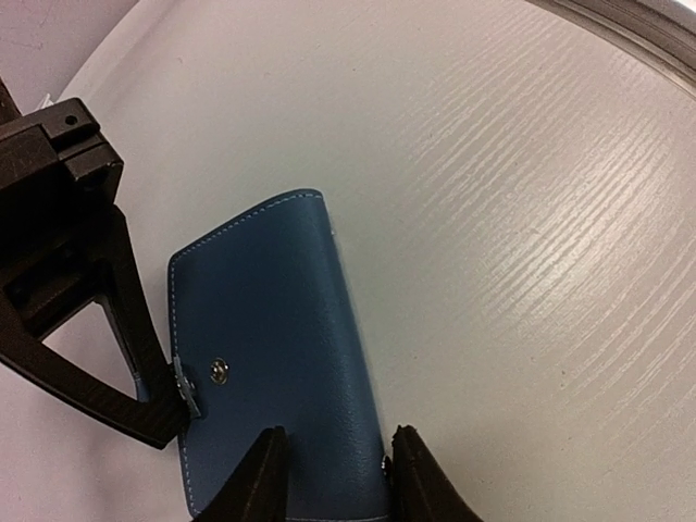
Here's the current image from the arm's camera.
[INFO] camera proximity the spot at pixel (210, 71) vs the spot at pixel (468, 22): the spot at pixel (468, 22)
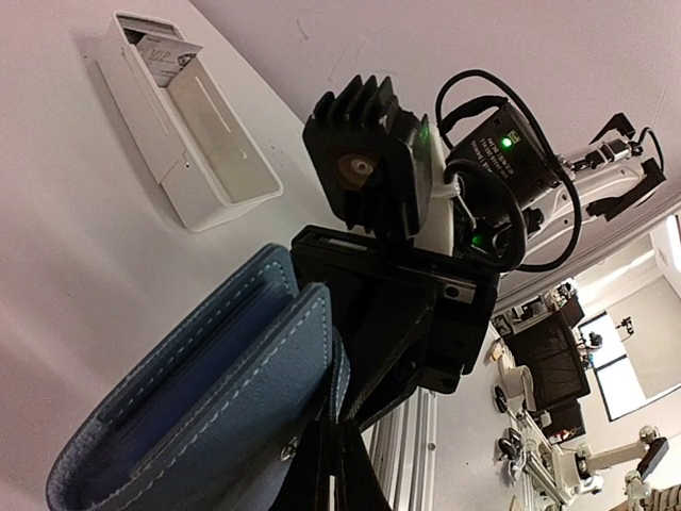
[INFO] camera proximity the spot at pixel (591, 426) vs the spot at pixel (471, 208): the spot at pixel (471, 208)
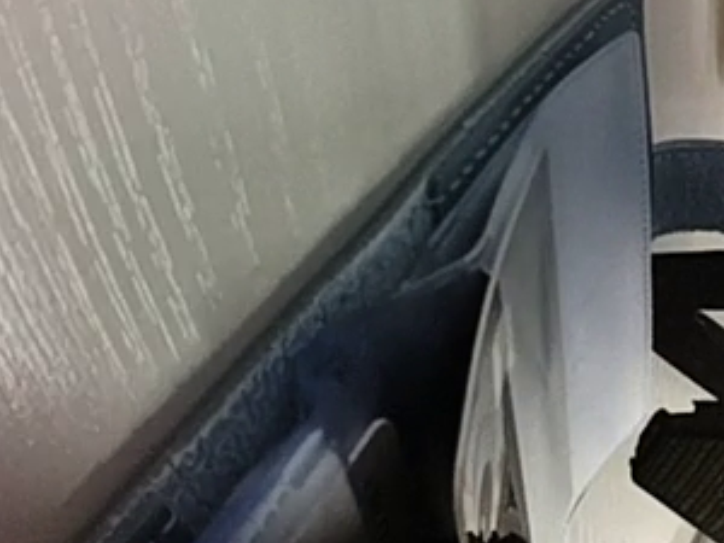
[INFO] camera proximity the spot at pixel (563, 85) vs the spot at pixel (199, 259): the spot at pixel (199, 259)
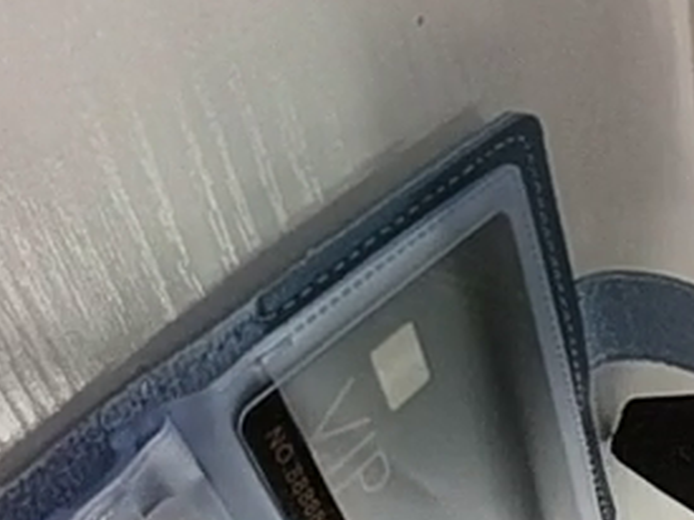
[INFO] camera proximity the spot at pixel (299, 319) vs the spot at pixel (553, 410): the spot at pixel (299, 319)
